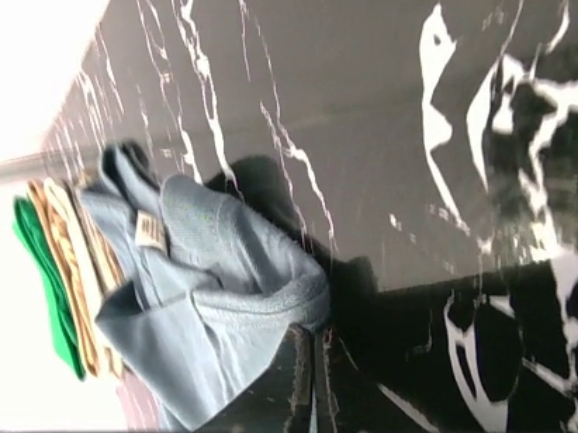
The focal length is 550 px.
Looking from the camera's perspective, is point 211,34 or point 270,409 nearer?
point 270,409

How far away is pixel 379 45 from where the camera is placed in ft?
0.334

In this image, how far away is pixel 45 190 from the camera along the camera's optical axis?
2.044 ft

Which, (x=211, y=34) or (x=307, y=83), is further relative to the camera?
(x=211, y=34)

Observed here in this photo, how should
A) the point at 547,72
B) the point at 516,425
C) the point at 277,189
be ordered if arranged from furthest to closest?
the point at 277,189 → the point at 516,425 → the point at 547,72

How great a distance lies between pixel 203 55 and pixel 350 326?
9.7 cm

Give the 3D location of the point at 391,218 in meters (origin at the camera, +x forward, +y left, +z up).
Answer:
(0.111, -0.021, 0.000)

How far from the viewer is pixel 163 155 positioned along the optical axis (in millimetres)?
249

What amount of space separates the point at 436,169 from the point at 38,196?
605mm

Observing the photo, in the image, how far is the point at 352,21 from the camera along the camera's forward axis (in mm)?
107

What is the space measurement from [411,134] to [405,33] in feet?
0.056

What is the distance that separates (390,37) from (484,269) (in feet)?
0.144

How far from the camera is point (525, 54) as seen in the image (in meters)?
0.075

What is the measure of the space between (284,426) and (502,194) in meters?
0.048

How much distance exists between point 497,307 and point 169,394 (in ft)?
0.685

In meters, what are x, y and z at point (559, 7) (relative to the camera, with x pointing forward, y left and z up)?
(0.069, -0.034, 0.026)

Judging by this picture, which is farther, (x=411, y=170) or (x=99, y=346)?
(x=99, y=346)

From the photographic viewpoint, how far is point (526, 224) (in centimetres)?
8.1

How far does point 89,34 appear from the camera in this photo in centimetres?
31.6

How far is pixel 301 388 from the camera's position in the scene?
0.094m

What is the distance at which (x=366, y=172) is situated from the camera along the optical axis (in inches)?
4.54

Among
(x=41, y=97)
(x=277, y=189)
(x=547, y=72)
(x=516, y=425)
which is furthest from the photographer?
(x=41, y=97)

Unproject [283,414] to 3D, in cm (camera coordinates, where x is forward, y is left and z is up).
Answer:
(8.2, 0.1, -3.0)
